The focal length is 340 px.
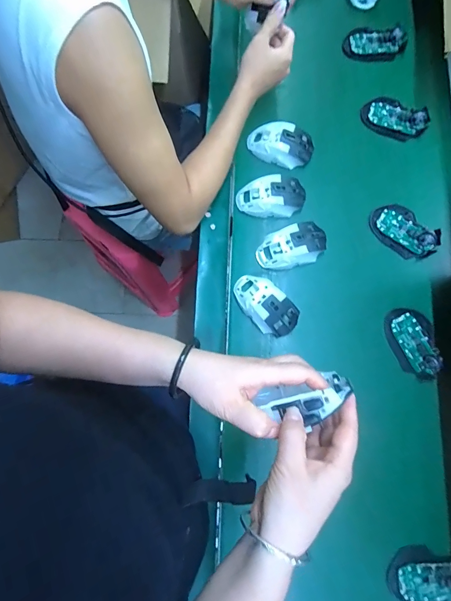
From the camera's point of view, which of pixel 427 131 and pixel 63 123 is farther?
pixel 427 131

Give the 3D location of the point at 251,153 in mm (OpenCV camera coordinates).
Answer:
(47, -267, 620)

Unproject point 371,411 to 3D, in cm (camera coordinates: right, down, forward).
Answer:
(23.8, 18.1, 55.3)

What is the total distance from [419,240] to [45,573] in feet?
2.069

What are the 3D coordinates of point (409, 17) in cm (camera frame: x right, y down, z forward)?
(35.6, -54.9, 66.0)

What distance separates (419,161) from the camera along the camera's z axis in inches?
23.82

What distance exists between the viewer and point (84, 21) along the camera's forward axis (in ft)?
1.114

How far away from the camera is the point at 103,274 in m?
1.415

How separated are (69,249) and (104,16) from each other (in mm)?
1219

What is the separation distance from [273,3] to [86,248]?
1.138 m

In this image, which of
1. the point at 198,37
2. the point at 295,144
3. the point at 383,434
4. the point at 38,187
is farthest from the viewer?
the point at 38,187

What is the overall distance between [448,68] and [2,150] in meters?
1.592

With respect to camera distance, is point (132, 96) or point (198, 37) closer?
point (132, 96)

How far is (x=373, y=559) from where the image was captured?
0.499 m

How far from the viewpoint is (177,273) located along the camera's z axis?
46.17 inches

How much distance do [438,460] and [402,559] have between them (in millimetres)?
147

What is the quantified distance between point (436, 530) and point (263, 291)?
42.8 cm

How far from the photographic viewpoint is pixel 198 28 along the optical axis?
0.790 metres

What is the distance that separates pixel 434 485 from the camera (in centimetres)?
49.9

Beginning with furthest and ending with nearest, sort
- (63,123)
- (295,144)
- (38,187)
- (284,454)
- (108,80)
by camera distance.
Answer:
(38,187)
(295,144)
(63,123)
(108,80)
(284,454)

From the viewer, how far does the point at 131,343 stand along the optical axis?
32.1 cm

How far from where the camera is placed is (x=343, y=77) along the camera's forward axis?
0.645m

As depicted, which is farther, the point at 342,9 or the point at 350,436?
the point at 342,9
